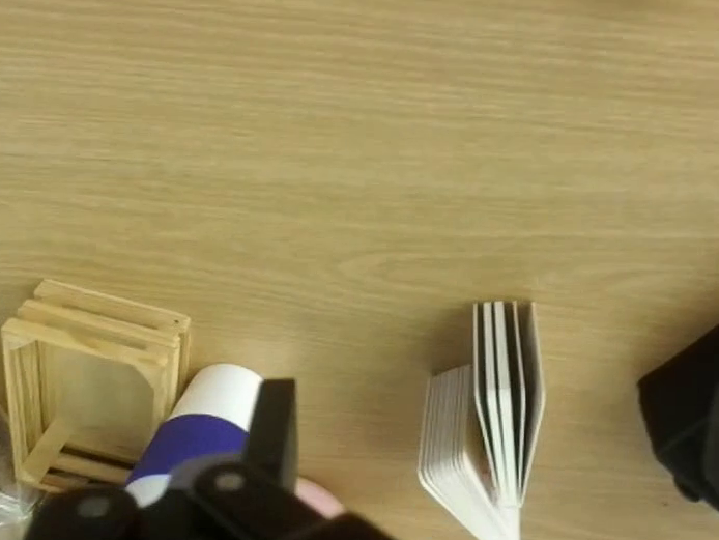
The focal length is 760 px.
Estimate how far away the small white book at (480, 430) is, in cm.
48.9
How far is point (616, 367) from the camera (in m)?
0.520
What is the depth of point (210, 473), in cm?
11.5
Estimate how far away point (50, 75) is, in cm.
45.4
